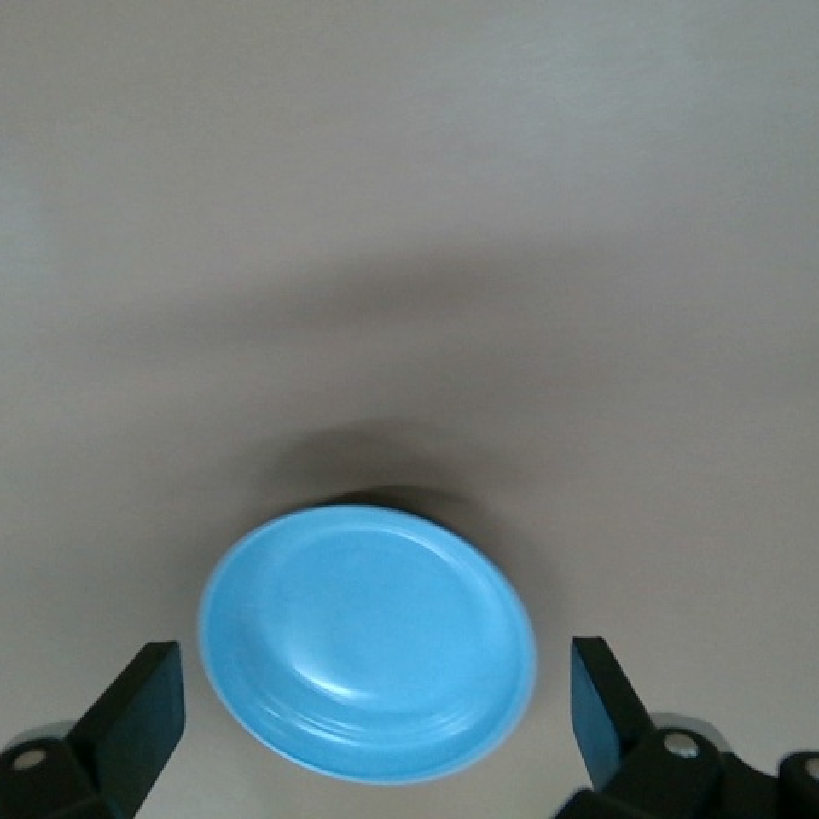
Prompt: Looking at this frame, should the TCP go left to align with the blue plate seen at x=369, y=644? Write 1 for yes and 0 for no.
Response: 1

Prompt: Measured only along the gripper's pointing direction, how far away from the fingertips is the blue plate seen at x=369, y=644 in inches? Number only.
Response: 9.0

